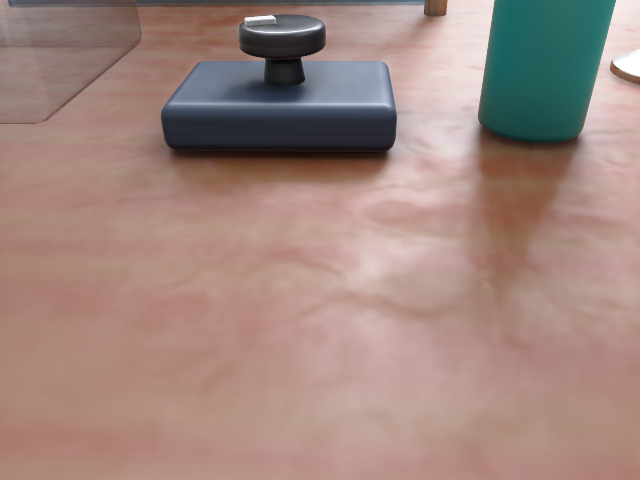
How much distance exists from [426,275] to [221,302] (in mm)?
86

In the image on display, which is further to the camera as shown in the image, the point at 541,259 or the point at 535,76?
the point at 535,76

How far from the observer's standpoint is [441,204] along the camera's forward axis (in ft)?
0.94

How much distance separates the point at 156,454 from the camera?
16.7 centimetres

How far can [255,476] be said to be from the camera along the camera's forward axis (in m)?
0.16

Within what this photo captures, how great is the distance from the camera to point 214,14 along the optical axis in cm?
67.1

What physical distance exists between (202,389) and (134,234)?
0.354ft

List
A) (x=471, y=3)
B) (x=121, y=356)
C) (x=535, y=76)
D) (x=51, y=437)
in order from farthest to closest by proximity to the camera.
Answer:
(x=471, y=3) → (x=535, y=76) → (x=121, y=356) → (x=51, y=437)

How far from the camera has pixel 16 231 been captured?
0.27 meters

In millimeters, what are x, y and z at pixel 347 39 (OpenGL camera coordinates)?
(28, 201, -565)

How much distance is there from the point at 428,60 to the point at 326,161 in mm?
223

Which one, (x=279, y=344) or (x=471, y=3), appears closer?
(x=279, y=344)

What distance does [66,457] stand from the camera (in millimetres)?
167

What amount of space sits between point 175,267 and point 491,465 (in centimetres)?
15.0

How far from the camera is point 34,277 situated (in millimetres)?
241

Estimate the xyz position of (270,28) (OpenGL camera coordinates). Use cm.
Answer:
(-2.9, 12.4, -33.1)

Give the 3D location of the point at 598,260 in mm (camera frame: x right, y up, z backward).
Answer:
(121, -9, -246)

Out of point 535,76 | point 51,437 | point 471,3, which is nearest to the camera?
point 51,437

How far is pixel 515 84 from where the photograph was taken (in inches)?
13.04

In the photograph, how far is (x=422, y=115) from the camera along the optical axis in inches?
15.38

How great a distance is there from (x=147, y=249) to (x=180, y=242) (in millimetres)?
15

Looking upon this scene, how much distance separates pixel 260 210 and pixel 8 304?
119 millimetres

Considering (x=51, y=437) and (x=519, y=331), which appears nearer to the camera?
(x=51, y=437)
